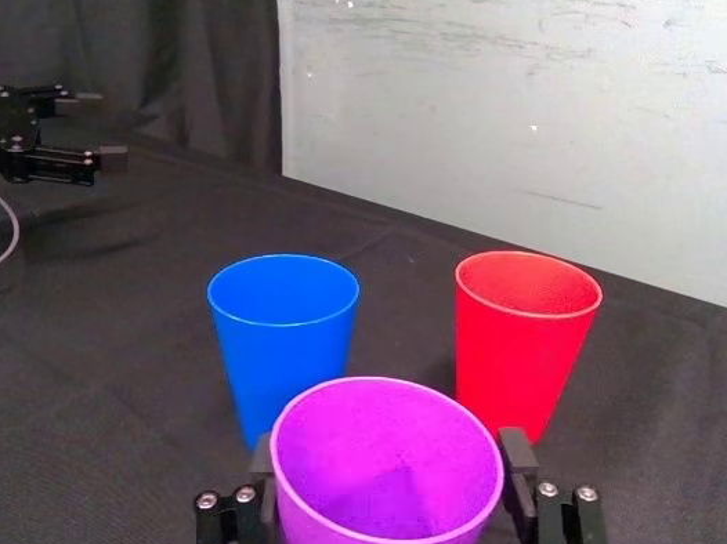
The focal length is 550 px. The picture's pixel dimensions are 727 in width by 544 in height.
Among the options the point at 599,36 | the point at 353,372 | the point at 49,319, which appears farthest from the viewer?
the point at 599,36

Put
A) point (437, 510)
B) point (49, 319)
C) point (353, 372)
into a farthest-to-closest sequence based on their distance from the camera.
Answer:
point (49, 319), point (353, 372), point (437, 510)

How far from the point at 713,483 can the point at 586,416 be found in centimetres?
6.2

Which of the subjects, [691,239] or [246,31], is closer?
[691,239]

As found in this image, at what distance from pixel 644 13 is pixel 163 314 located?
60.6 centimetres

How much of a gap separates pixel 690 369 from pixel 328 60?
735mm

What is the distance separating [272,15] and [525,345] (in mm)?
826

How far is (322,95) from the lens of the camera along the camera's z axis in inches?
36.15

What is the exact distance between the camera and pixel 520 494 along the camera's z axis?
0.15m

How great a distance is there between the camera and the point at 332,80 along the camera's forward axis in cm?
89.6

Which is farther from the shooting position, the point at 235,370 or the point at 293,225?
the point at 293,225

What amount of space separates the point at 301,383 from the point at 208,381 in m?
0.10

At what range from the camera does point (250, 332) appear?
0.21 m

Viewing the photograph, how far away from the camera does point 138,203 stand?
53.5 cm

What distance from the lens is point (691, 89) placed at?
60.9cm

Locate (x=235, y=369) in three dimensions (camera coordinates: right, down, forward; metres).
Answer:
(-0.054, 0.041, 0.228)

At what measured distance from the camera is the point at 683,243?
0.67 meters

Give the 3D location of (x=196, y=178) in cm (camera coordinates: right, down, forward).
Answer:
(-18.9, -10.5, 61.5)

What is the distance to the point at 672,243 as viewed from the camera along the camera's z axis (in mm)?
672

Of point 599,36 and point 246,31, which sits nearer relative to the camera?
point 599,36

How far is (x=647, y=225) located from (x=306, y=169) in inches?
22.50

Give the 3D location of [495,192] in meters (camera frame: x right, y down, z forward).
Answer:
(0.190, -0.115, 0.791)

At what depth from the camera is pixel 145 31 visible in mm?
819
